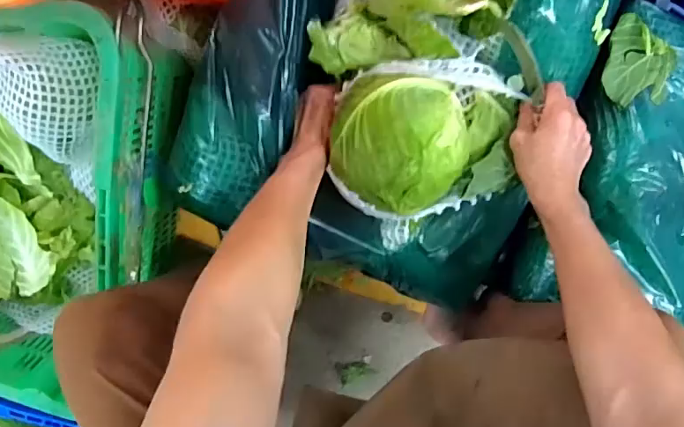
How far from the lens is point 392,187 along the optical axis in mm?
478

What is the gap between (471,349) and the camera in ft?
1.688

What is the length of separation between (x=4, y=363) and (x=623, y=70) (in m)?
0.833

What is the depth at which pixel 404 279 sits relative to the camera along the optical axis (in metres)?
0.585

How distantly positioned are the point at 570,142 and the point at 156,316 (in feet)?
1.335

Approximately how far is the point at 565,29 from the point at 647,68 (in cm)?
11.6

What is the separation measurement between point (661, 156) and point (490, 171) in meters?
0.218

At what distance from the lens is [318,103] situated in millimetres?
558

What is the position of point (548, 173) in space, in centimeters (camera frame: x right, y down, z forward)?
(18.4, -3.6, 46.1)

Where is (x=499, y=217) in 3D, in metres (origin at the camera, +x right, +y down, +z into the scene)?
(0.167, 0.005, 0.562)

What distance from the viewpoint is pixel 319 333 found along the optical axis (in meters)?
0.887

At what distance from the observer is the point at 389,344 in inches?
35.93

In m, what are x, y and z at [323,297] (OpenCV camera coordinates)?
(-0.030, 0.135, 0.871)

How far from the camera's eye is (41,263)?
647mm

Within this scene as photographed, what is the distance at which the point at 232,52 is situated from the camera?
53.4 centimetres

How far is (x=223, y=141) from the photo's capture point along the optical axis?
1.803 feet
